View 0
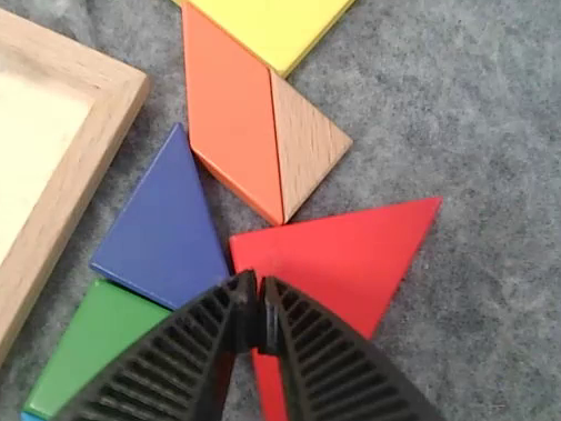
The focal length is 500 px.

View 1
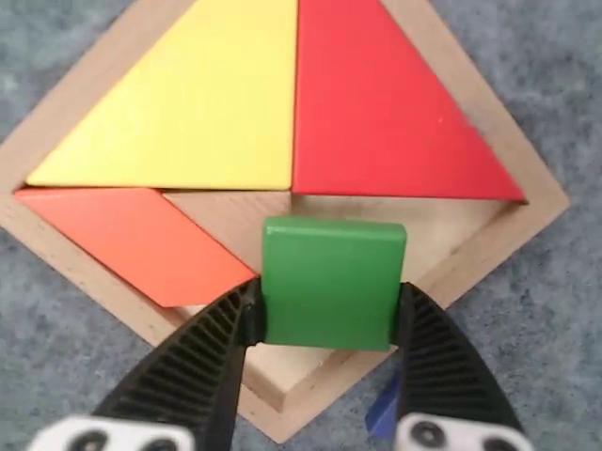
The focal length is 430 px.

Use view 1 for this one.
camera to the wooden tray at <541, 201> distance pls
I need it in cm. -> I'd say 12.8 cm.
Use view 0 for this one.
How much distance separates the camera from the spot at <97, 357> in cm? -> 12.8 cm from the camera.
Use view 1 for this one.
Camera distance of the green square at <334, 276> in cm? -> Looks like 10.9 cm.
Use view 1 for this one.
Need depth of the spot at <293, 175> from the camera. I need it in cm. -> It's about 11.7 cm away.
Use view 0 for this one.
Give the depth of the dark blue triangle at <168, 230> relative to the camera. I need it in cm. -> Approximately 14.1 cm.
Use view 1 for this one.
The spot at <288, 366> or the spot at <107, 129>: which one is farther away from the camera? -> Looks like the spot at <288, 366>.
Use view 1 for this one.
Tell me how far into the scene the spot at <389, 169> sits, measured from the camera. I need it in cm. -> About 11.9 cm.
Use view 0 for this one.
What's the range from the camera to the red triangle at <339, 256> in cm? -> Depth: 14.8 cm.
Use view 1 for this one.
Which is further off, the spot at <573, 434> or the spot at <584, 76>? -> My answer is the spot at <573, 434>.
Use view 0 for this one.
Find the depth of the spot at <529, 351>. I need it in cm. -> It's about 15.8 cm away.
